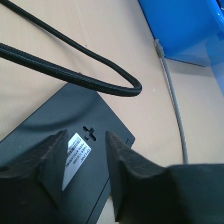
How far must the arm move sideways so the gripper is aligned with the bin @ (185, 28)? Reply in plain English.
Centering the tool tip on the bin @ (185, 28) calls for a sideways translation of 18.4 centimeters to the right.
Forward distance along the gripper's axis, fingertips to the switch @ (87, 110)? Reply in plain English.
Ignoring sideways offset, the switch @ (87, 110) is ahead of the fingertips along the approach axis by 3.7 centimeters.
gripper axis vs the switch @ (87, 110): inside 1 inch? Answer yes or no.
yes
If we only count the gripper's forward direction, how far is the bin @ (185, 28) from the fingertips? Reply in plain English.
In the gripper's forward direction, the gap from the tips to the bin @ (185, 28) measures 26.5 centimeters.
